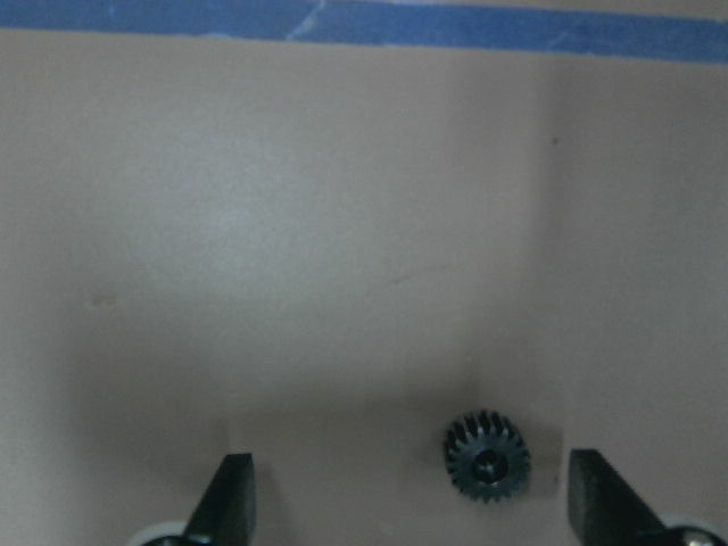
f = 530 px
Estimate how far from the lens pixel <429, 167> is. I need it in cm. Around 13.4 cm.
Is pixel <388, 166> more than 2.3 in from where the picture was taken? Yes.
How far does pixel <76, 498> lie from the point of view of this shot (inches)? That's 6.1 in.
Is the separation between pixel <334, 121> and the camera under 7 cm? No.
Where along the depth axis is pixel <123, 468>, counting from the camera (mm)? Somewhere near 152 mm.
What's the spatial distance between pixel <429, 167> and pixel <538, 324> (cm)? Somewhere around 5.1 cm.
